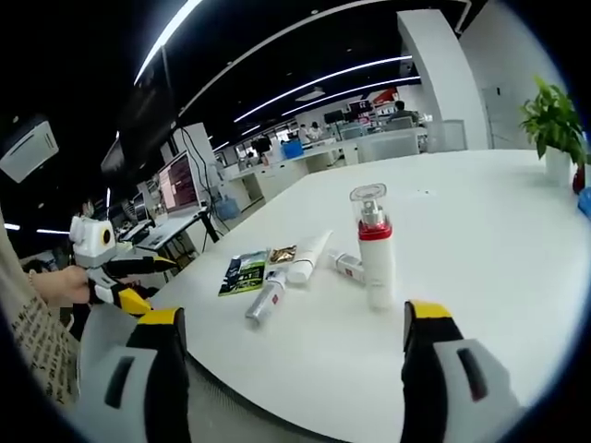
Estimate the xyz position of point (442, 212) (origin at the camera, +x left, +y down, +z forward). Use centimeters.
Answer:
(-35.1, -2.0, 35.9)

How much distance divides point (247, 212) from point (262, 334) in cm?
354.9

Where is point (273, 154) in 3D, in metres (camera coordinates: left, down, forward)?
(0.322, -1.070, 2.990)

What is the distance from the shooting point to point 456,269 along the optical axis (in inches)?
8.52

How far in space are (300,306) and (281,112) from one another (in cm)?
589.9

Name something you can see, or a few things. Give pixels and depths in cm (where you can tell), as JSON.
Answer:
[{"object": "table", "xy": [480, 212]}, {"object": "sachet", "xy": [281, 252], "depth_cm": 47.1}, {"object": "white tube", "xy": [311, 256], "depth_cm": 36.9}, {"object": "jar", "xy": [347, 264], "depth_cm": 30.5}, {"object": "bottle", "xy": [374, 245], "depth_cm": 18.8}, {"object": "plant", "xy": [556, 129]}]

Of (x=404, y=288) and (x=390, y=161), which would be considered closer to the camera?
(x=404, y=288)

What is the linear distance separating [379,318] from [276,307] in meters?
0.168

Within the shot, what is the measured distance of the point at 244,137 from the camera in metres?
5.239

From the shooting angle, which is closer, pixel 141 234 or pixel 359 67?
pixel 141 234

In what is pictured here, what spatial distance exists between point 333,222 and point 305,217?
0.129 meters

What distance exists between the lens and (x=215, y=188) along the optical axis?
3.912m

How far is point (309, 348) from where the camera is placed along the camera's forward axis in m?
0.213

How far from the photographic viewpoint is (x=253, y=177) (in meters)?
3.920

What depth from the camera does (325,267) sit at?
0.363 meters

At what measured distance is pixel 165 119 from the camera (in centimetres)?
44.8

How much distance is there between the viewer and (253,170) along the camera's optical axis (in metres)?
3.258

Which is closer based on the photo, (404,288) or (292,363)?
(292,363)
